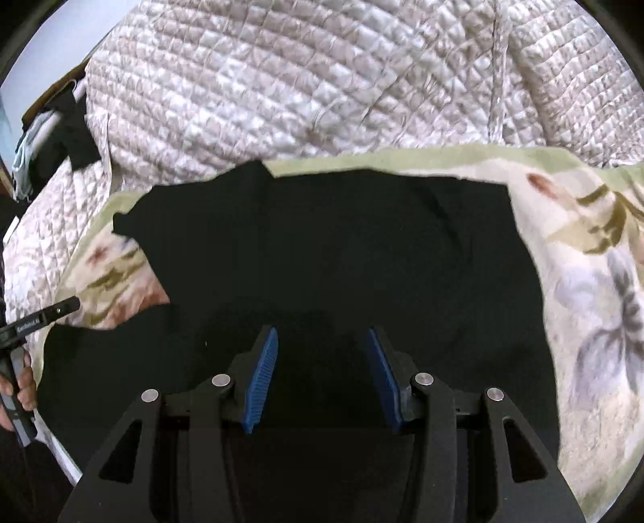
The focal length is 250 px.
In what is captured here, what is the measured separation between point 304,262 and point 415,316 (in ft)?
0.326

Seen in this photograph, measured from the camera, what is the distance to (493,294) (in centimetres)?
14.9

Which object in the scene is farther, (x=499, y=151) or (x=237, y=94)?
(x=237, y=94)

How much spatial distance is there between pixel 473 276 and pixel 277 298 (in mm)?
152

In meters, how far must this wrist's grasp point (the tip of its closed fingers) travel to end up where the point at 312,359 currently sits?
0.033

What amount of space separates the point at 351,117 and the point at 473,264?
0.271 metres

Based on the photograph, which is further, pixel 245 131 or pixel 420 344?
pixel 245 131

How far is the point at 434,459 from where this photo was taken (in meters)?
0.043

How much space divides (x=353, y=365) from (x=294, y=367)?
0.038 metres

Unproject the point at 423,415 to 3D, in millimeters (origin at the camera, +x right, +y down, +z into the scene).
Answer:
(32, 46, 63)

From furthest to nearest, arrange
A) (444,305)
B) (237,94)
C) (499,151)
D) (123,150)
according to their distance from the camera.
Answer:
(123,150) → (237,94) → (499,151) → (444,305)

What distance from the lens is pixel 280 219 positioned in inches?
9.67

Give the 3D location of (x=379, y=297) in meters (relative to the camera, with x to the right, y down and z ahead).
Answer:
(0.041, 0.019, 0.169)

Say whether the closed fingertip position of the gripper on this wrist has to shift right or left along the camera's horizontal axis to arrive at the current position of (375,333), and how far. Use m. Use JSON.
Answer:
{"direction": "right", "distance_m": 0.024}

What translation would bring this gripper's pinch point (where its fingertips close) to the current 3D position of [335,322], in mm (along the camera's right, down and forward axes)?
(9, -1, 36)

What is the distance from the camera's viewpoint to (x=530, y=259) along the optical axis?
0.156 m

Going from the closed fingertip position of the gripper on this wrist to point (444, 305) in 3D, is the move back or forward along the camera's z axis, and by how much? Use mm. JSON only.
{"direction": "forward", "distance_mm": 23}

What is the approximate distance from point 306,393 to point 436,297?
0.108m

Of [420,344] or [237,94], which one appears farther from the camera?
[237,94]

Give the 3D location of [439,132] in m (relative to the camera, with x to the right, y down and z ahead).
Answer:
(0.188, -0.216, 0.315)

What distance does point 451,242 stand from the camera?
18.0 centimetres

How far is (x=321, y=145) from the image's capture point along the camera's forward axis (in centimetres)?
35.2

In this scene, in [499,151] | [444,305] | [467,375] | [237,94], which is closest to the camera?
[467,375]

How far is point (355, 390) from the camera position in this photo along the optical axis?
135 mm

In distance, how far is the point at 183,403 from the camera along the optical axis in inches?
2.60

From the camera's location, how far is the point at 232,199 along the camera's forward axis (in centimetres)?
26.3
